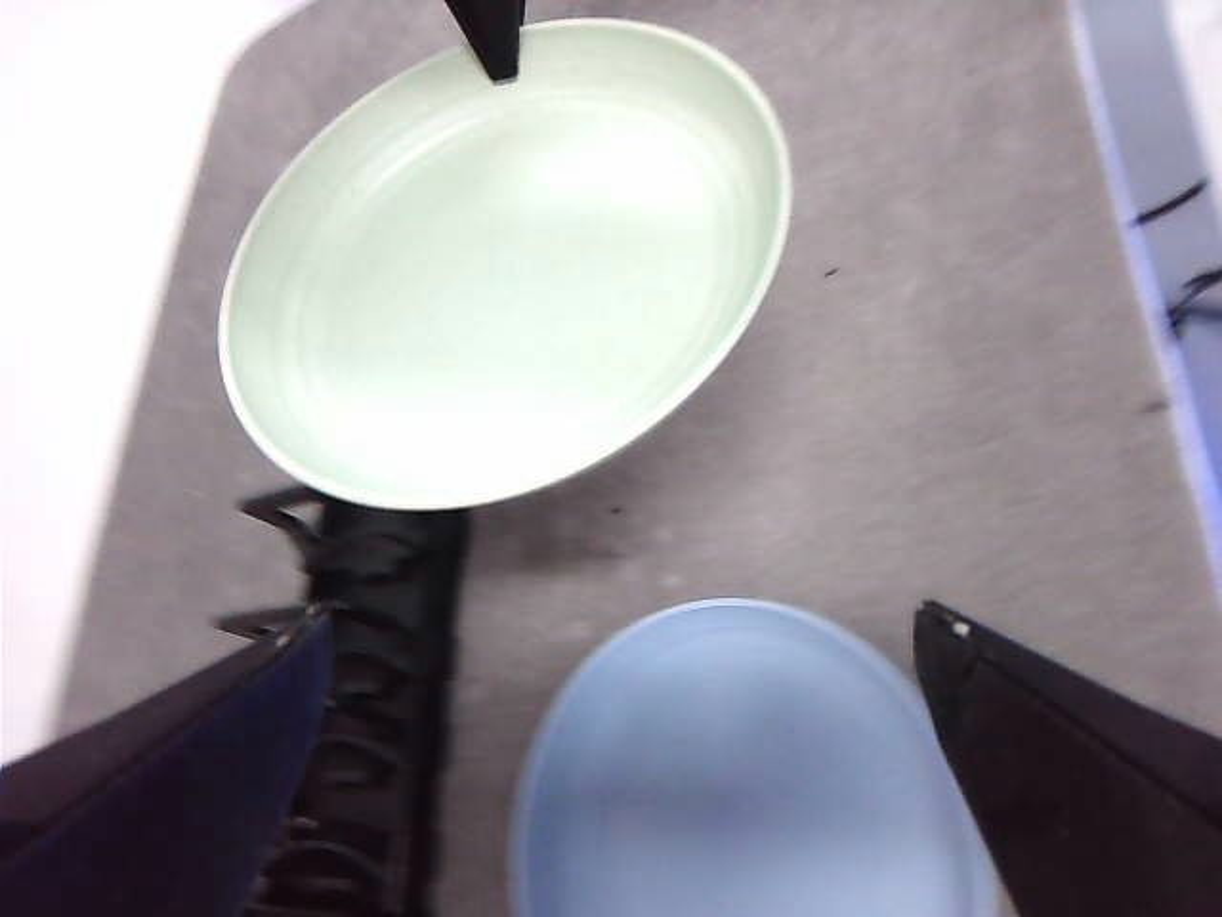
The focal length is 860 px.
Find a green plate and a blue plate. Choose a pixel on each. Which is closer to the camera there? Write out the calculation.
Green plate: pixel (489, 277), depth ≈ 32.6 cm
Blue plate: pixel (736, 763), depth ≈ 36.9 cm
Depths: 32.6 < 36.9
Answer: green plate
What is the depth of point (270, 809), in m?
0.09
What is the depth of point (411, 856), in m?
0.43
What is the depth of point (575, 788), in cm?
40.0
